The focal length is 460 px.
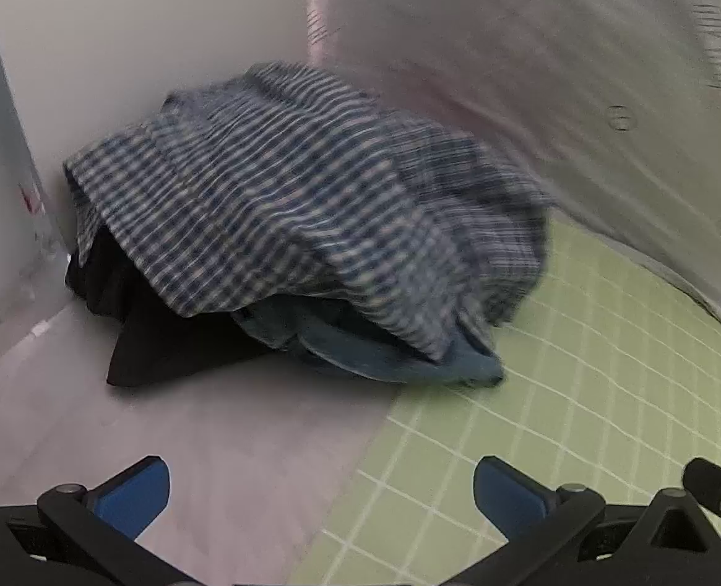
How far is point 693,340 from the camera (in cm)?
41.1

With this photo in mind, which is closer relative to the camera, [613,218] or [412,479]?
[412,479]

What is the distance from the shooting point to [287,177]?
0.30 metres

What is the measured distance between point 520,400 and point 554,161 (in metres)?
0.35

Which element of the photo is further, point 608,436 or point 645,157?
point 645,157

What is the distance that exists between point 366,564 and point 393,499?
0.144 ft

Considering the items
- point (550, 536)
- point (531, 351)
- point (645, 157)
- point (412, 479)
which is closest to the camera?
point (550, 536)

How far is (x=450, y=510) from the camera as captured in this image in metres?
0.26

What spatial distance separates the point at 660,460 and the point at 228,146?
40.3cm

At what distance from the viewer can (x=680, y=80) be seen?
0.40 m

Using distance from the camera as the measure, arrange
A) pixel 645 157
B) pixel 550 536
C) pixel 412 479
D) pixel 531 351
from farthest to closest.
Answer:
pixel 645 157 → pixel 531 351 → pixel 412 479 → pixel 550 536

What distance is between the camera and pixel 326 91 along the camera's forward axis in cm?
33.1

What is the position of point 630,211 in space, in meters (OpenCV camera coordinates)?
(0.339, -0.110, 0.516)

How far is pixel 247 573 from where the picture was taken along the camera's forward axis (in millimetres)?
228

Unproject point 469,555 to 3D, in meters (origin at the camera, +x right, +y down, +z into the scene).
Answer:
(0.068, 0.153, 0.242)

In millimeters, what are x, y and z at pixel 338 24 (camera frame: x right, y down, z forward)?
(-22, -389, 600)

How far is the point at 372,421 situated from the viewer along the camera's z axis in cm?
30.3

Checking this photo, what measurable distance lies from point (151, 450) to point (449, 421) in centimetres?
20.4

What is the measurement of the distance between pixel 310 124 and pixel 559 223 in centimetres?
33.4

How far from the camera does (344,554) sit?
0.764 ft

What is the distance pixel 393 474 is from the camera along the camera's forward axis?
272 mm

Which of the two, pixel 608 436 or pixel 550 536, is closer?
pixel 550 536

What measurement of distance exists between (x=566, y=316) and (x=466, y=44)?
0.36 m
